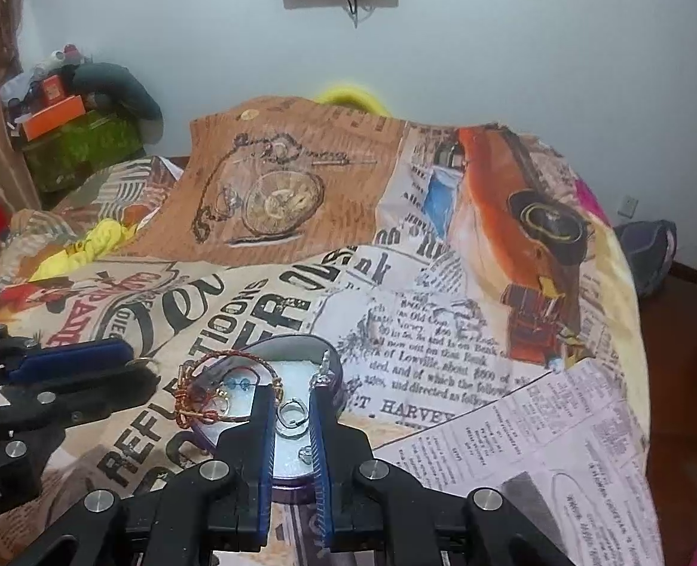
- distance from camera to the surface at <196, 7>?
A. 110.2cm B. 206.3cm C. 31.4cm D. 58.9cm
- A
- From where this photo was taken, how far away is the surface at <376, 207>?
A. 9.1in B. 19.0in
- B
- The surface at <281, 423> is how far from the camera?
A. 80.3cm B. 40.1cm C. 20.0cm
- C
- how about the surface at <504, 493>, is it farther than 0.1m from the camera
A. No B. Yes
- B
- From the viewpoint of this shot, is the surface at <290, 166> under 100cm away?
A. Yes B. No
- A
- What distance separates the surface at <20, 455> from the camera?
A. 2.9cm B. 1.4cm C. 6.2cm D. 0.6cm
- C
